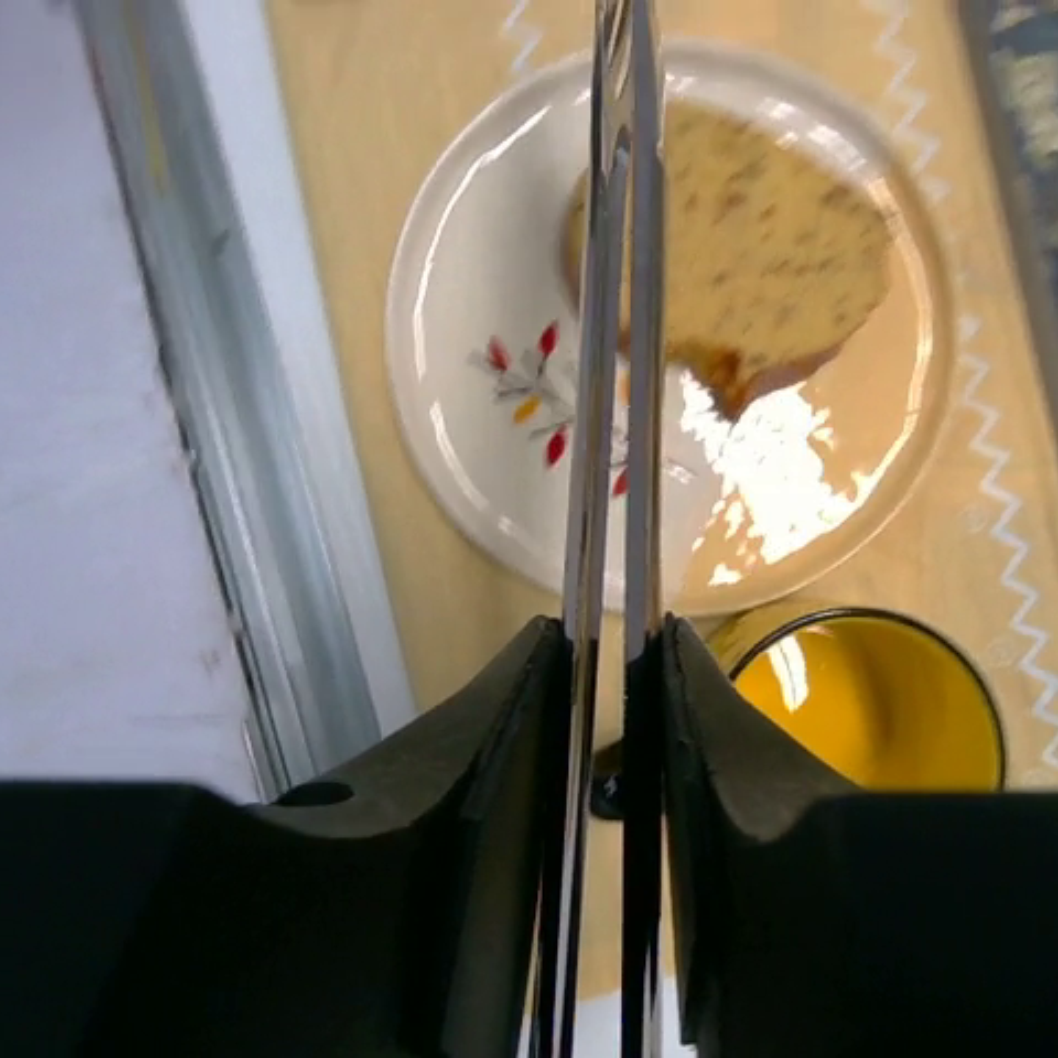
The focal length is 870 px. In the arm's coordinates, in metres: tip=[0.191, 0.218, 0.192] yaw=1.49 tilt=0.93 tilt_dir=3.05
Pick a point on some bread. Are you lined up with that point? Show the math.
Bread: at (776, 247)
Going straight down, the gripper lands at: (625, 607)
Offset right in the image ≈ 0.050 m
Offset up in the image ≈ 0.122 m
Image right, in the arm's axes = (cos(yaw), sin(yaw)) = (cos(1.49), sin(1.49)) = (0.081, 0.997)
Image up, in the arm's axes = (-sin(yaw), cos(yaw)) = (-0.997, 0.081)
Move = offset right * image right + offset up * image up = 0.050 * (0.081, 0.997) + 0.122 * (-0.997, 0.081) = (-0.118, 0.060) m
Goal = tip + move = (0.191, 0.218) + (-0.118, 0.060) = (0.073, 0.278) m
Distance to move = sqrt((-0.118)^2 + 0.060^2) = 0.132 m
Lined up (within 0.02 m)? 0.132 >= 0.02, so no
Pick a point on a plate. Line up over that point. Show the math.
Plate: at (772, 494)
Going straight down, the gripper lands at: (625, 607)
Offset right in the image ≈ 0.053 m
Offset up in the image ≈ 0.041 m
Image right, in the arm's axes = (cos(yaw), sin(yaw)) = (cos(1.49), sin(1.49)) = (0.081, 0.997)
Image up, in the arm's axes = (-sin(yaw), cos(yaw)) = (-0.997, 0.081)
Move = offset right * image right + offset up * image up = 0.053 * (0.081, 0.997) + 0.041 * (-0.997, 0.081) = (-0.037, 0.056) m
Goal = tip + move = (0.191, 0.218) + (-0.037, 0.056) = (0.154, 0.274) m
Distance to move = sqrt((-0.037)^2 + 0.056^2) = 0.067 m
Already lined up (within 0.02 m)? 0.067 >= 0.02, so no
